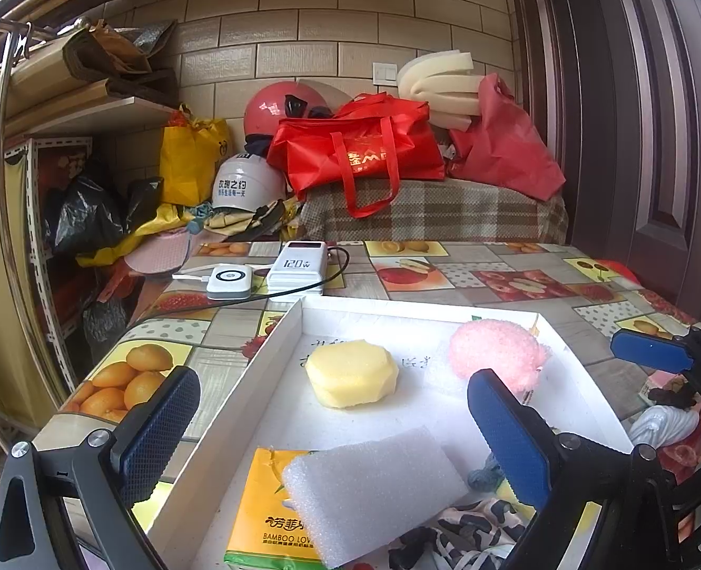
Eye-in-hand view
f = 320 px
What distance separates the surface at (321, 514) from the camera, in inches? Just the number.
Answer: 4.0
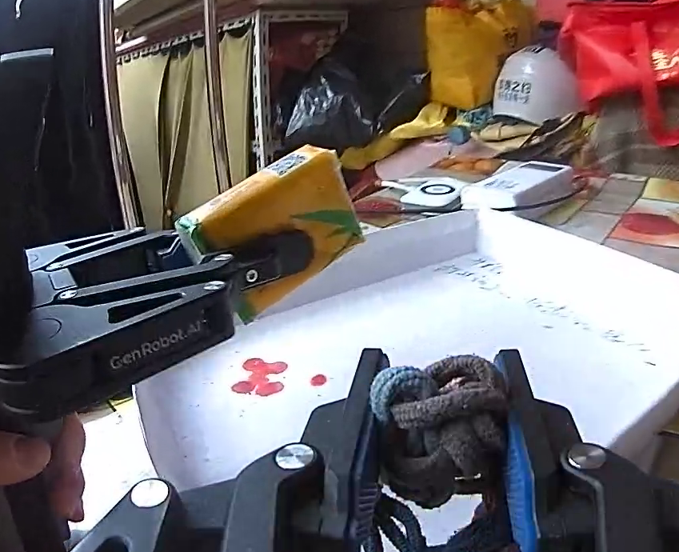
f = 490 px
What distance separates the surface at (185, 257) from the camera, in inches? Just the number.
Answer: 8.3
